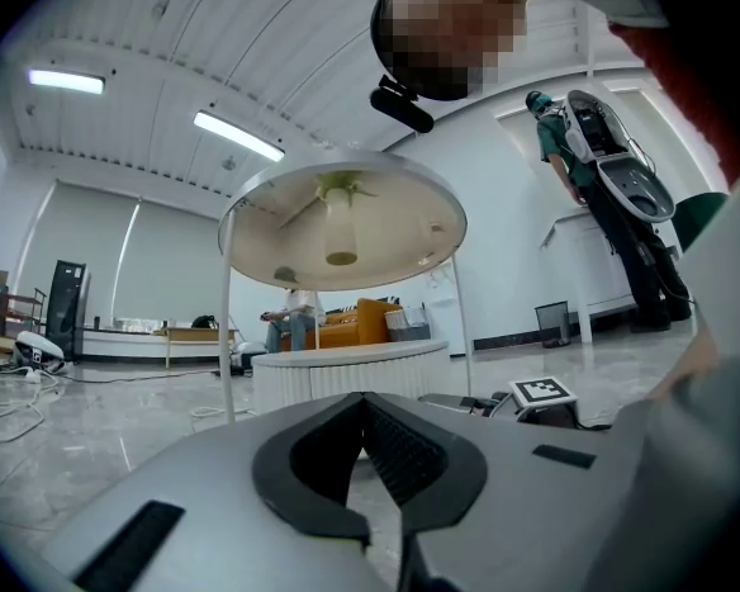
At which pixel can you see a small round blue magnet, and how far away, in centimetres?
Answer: The camera can't see the small round blue magnet from here.
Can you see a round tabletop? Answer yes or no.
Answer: yes
